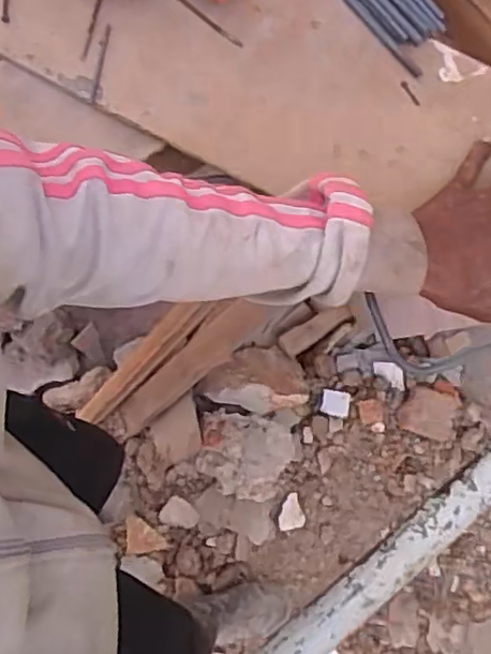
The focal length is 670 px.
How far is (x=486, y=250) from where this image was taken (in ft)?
1.612

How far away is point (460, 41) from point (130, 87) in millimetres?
295

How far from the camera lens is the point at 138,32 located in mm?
562

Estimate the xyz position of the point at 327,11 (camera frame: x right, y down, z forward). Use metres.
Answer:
(0.072, -0.279, 0.571)

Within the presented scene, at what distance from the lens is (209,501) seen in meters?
1.441

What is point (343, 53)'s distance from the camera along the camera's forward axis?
1.850ft

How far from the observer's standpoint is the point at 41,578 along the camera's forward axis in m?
0.488

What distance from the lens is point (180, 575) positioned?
138.0cm

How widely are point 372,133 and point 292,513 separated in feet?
3.408

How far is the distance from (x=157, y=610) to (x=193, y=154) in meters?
0.670

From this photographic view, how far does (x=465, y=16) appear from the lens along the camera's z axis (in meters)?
0.580

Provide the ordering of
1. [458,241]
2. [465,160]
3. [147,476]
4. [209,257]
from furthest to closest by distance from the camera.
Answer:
[147,476], [465,160], [458,241], [209,257]

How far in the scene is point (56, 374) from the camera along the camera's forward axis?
1.450 m

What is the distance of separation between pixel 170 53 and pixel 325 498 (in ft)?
3.617

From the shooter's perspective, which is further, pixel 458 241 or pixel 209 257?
pixel 458 241

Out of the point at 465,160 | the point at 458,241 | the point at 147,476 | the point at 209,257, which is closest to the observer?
the point at 209,257

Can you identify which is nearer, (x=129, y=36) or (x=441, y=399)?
(x=129, y=36)

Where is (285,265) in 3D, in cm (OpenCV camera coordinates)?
(2.7, -4.1, 44.4)

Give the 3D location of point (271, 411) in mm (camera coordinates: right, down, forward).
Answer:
(55, 173, 1407)

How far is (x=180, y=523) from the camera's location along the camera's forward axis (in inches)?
56.41

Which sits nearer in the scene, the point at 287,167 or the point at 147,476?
the point at 287,167

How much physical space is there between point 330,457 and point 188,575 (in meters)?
0.378

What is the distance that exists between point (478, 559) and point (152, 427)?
74.0 cm
